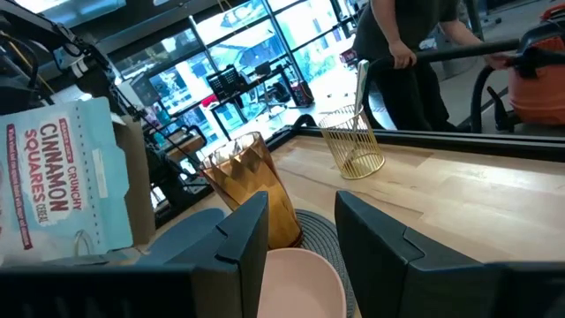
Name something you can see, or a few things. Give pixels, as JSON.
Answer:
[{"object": "cereal box", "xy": [65, 191]}]

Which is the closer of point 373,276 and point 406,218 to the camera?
point 373,276

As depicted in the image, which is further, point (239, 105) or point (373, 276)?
point (239, 105)

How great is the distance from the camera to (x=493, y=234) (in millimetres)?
270

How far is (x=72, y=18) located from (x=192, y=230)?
12.842 ft

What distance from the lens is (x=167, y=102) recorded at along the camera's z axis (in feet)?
11.989

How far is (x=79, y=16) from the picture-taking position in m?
3.281

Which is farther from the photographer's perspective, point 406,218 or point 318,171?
point 318,171

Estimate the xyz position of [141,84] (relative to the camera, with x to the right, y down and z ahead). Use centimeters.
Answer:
(-173.1, -93.5, 357.2)

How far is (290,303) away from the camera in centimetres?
30.3

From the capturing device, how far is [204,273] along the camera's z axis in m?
0.038

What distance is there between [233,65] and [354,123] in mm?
3665

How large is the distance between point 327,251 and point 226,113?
3529mm

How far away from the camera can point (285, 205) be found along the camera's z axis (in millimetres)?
366

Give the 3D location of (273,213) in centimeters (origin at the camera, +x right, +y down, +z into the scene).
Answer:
(-0.8, 6.7, 35.7)

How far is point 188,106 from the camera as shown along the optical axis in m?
3.663

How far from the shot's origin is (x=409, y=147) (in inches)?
19.20

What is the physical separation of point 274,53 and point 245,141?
383.8cm
